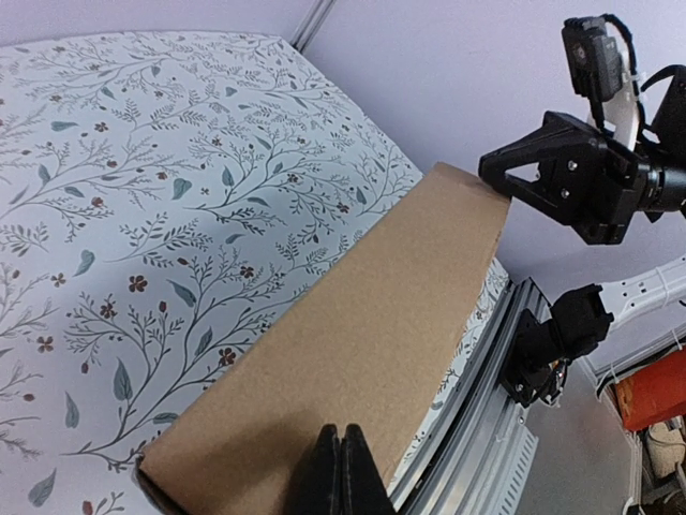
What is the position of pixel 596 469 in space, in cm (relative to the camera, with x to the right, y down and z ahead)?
(45.3, 38.3, 45.6)

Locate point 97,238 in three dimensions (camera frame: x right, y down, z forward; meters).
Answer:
(-0.210, -0.012, 0.269)

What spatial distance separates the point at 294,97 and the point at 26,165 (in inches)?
17.08

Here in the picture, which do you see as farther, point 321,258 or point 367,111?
point 367,111

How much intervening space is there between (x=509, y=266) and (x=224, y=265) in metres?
0.59

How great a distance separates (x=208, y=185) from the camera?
0.37 metres

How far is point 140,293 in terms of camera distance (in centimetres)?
26.8

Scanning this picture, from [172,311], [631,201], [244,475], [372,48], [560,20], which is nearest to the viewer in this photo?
[244,475]

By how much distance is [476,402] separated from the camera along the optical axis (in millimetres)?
400

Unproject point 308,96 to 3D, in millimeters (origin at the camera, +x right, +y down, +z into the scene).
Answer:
(-56, -277, 608)

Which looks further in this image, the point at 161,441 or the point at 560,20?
the point at 560,20

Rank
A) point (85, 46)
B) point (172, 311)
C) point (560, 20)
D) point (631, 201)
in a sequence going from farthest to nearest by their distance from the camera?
1. point (560, 20)
2. point (85, 46)
3. point (172, 311)
4. point (631, 201)

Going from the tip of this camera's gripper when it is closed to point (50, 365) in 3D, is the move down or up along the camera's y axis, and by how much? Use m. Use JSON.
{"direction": "down", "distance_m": 0.028}

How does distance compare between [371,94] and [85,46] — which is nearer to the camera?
[85,46]

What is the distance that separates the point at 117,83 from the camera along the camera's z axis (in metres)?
0.38

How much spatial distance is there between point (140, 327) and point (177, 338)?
0.03 metres

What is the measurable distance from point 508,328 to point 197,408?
53.9 centimetres

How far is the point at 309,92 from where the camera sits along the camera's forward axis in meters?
0.62

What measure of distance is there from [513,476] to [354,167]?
48.7 centimetres

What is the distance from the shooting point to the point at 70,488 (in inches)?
6.23

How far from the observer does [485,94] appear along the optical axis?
59.9cm

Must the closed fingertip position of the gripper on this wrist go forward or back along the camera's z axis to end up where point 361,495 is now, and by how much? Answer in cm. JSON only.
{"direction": "back", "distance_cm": 3.1}

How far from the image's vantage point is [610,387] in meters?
0.65

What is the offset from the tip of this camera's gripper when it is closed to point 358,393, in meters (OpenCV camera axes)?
(0.006, -0.009, 0.014)

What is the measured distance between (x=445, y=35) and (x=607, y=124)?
1.665ft

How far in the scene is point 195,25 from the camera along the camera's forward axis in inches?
21.47

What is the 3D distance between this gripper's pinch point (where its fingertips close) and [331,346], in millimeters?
33
